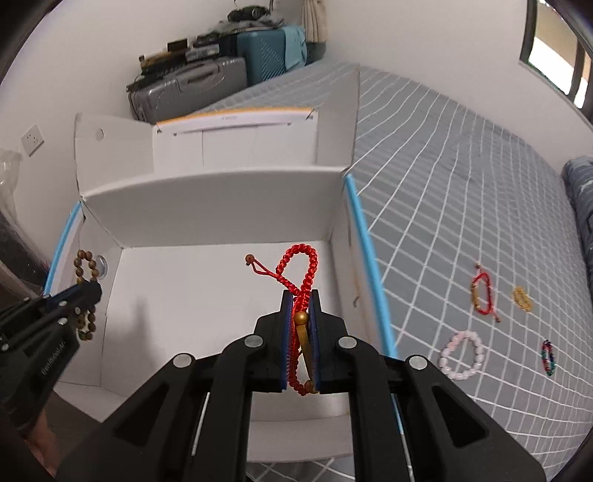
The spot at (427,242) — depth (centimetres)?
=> 32.8 centimetres
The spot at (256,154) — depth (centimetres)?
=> 41.0 centimetres
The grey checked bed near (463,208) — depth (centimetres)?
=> 39.5 centimetres
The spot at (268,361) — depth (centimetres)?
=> 6.6 centimetres
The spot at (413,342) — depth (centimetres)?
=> 23.4 centimetres
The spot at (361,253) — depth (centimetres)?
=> 17.6 centimetres
